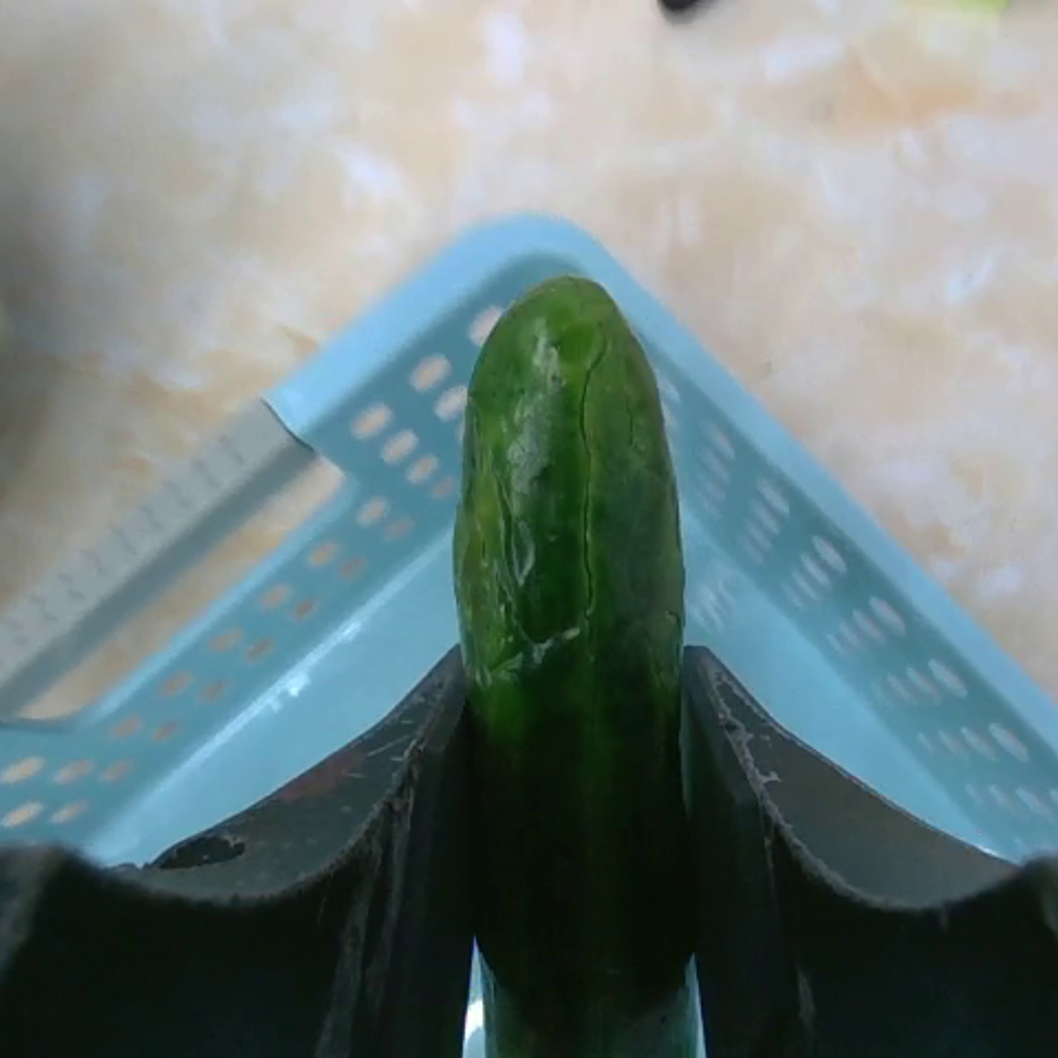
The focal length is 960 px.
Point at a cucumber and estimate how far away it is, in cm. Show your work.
Position in the image: (569, 545)
Opposite edges: (466, 672), (680, 666)
Apparent size = √((680 - 466)² + (672 - 666)²) = 214 px
Real size ≈ 2.6 cm
Distance = focal length · real size / apparent size = 960 · 2.6 / 214 = 11.7 cm
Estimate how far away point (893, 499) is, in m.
0.247
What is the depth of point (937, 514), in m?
0.245
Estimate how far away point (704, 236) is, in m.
0.267
